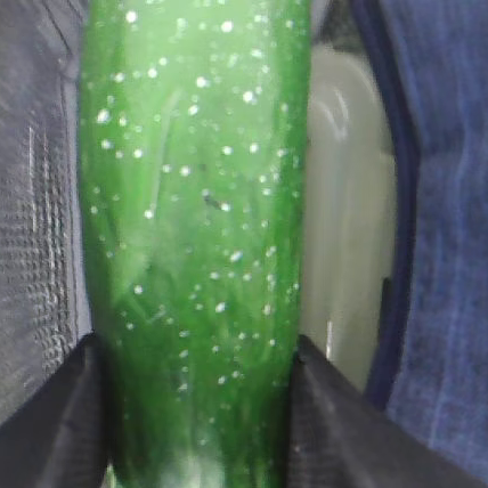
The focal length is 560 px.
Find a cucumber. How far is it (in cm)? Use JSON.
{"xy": [195, 84], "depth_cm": 8.7}
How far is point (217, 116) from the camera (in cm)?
8.8
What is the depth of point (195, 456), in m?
0.100
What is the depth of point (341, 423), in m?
0.084
